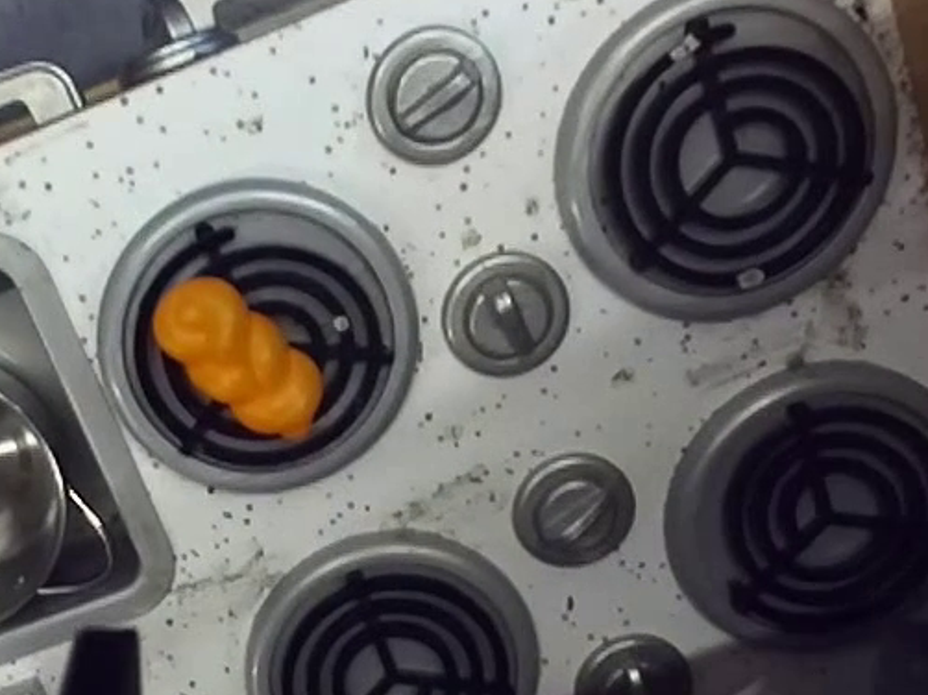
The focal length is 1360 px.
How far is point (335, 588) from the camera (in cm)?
59.7
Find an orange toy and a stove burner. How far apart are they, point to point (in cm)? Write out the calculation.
Orange toy: pixel (254, 376), depth ≈ 53.2 cm
Stove burner: pixel (738, 167), depth ≈ 52.9 cm
Offset in the image plane ≈ 20.6 cm
Depth offset = 53.2 - 52.9 = 0.3 cm
Total distance = √(offset in the image plane² + depth offset²) = √(20.6² + 0.3²) = 20.6 cm
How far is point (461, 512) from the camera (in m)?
0.59
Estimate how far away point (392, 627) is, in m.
0.60
